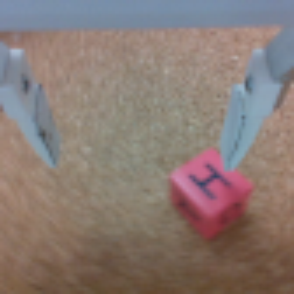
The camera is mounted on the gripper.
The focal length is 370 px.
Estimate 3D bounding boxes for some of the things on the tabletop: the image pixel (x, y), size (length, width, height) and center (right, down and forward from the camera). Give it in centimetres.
- red letter cube: [204, 190], [3.8, 3.4, 3.7], [3.8, 3.0, 22.8] cm

